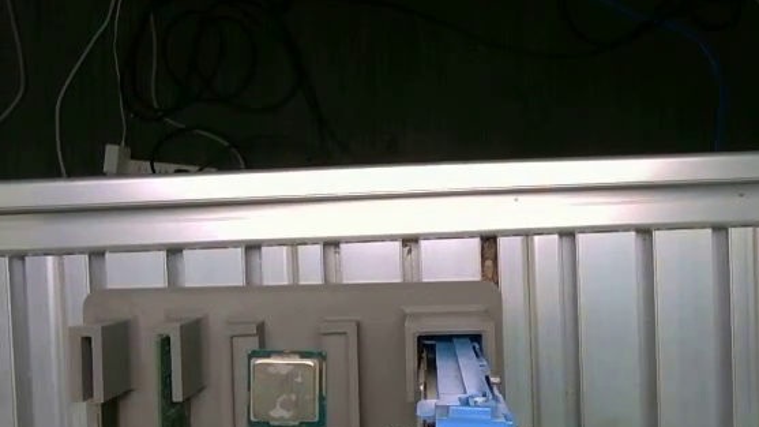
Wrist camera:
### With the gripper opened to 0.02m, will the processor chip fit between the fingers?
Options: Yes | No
No

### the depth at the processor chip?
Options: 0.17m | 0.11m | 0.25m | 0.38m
0.25m

